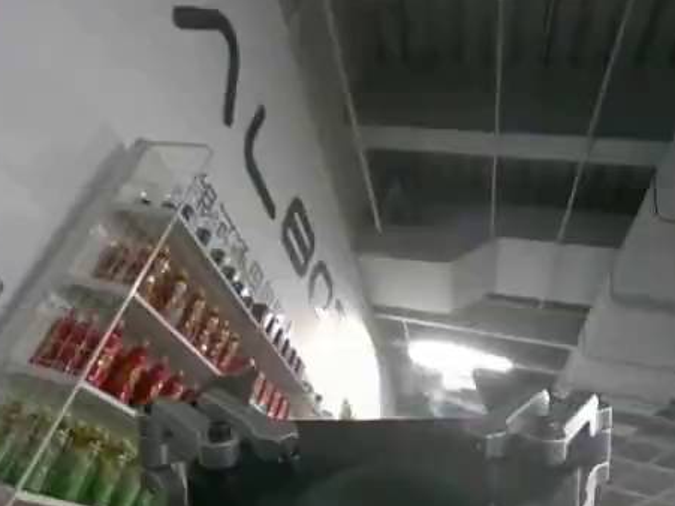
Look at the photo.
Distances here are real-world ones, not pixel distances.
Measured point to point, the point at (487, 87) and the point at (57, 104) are 3.53 m apart.
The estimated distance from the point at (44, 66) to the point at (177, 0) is 0.80 m.
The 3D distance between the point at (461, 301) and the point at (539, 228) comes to 1.18 m.
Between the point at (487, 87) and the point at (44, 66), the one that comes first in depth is the point at (44, 66).
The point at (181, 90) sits 2.27 m from the camera.
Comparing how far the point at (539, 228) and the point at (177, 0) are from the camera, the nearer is the point at (177, 0).
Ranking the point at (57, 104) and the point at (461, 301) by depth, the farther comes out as the point at (461, 301).
